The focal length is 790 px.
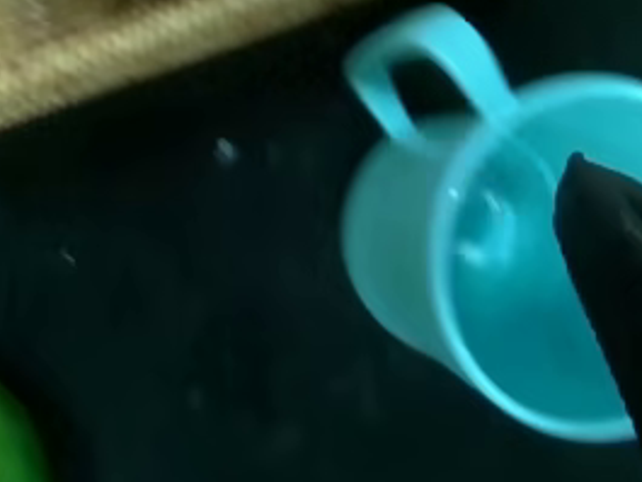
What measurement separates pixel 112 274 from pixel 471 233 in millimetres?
118

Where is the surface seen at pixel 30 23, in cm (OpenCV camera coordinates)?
(-8.8, -6.6, 22.5)

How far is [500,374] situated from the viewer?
194mm

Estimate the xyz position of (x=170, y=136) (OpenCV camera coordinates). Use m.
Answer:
(-0.048, -0.033, 0.246)

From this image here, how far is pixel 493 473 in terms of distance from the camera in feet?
0.940

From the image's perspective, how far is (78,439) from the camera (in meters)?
0.247

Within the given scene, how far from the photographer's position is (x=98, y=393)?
0.247m

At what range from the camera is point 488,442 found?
28.5cm

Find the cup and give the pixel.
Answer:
[551, 262]

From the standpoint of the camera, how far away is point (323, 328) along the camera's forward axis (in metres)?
0.265

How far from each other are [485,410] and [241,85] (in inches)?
5.53

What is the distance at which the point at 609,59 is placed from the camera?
28.4cm

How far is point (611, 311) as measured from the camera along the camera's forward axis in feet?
0.370

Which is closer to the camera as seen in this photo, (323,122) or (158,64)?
(158,64)

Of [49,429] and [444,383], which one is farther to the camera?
[444,383]

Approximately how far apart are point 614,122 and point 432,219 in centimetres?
5.7

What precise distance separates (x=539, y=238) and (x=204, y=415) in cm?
12.1

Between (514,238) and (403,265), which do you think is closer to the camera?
(403,265)
